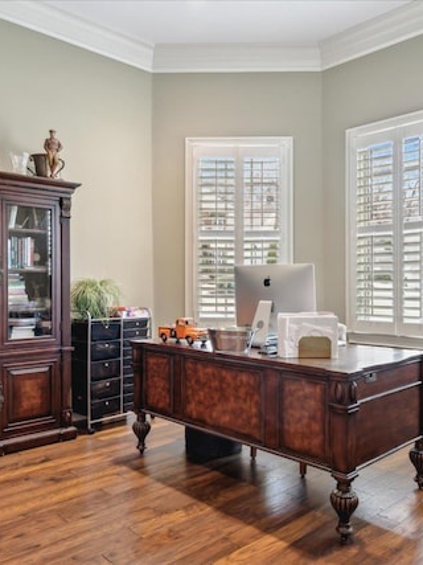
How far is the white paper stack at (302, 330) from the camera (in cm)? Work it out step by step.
Edge pixels: (277, 334), (338, 334)
Physical span ≈ 33.4 cm
Span in the image = 338 - 277 = 61 px
Focal length ≈ 500 px
Depth = focal length * physical span / span in the image = 500 * 33.4 / 61 = 273.8 cm
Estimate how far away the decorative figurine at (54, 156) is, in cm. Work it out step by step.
Edge pixels: (50, 129), (58, 177)
Physical span ≈ 38.9 cm
Span in the image = sqrt((58 - 50)^2 + (177 - 129)^2) = 49 px
Depth = focal length * physical span / span in the image = 500 * 38.9 / 49 = 396.9 cm
